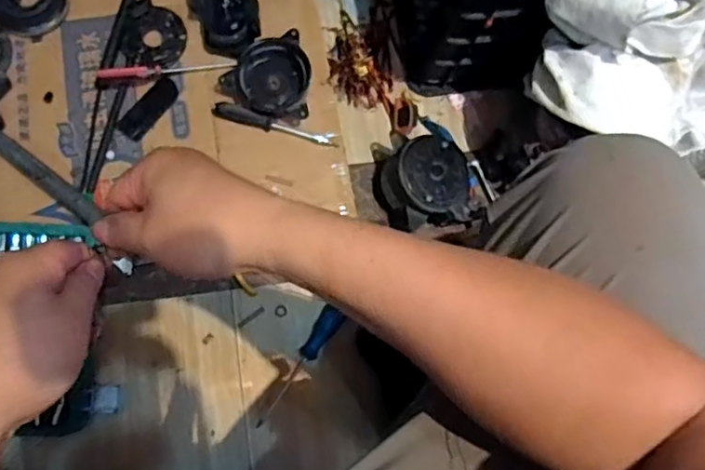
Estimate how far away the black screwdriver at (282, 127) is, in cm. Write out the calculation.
Edges: (213, 107), (338, 146)
Physical size across the view ≈ 17.6 cm
Size in pixels = √((338 - 213)² + (146 - 107)²) = 131 px
Focal length ≈ 610 px
Distance = focal length × physical size / size in pixels = 610 × 17.6 / 131 = 82.0 cm
